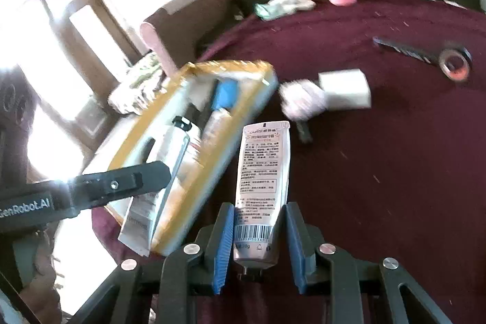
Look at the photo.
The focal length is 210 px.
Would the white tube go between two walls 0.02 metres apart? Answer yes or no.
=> No.
